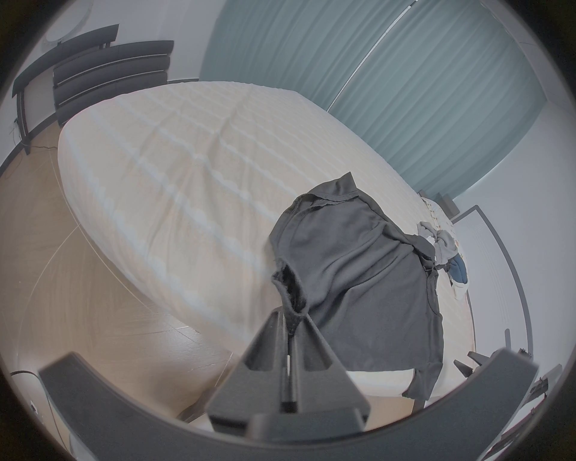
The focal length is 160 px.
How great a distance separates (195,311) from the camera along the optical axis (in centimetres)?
13.6

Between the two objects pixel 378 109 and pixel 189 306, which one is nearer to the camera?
pixel 189 306

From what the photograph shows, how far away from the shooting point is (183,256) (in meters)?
0.146

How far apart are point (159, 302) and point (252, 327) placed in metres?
0.119

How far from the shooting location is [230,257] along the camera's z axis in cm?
17.0

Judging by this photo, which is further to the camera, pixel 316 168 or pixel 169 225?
pixel 316 168

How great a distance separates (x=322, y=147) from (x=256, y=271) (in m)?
0.472

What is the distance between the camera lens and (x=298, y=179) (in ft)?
1.028

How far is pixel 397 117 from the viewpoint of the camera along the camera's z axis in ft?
3.355

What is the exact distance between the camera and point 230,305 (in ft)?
0.477

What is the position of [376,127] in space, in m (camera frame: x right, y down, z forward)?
(0.838, -0.962, 1.164)

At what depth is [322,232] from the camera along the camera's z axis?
248 mm

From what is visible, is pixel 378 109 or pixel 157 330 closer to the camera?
pixel 157 330

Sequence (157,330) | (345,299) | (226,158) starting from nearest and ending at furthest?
(345,299) → (226,158) → (157,330)

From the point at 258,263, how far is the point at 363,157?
0.790 meters

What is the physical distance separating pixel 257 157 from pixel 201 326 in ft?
0.965

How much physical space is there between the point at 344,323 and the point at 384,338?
10.0cm

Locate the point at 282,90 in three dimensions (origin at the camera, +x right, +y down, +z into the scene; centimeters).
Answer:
(-2.9, -95.1, 84.2)

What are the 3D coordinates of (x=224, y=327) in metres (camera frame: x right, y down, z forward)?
(-0.065, 0.102, 0.139)

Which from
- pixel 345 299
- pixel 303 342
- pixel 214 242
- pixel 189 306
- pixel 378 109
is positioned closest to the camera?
pixel 303 342

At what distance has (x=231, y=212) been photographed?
0.658 feet

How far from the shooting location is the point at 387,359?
178 millimetres

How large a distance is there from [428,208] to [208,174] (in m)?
1.620
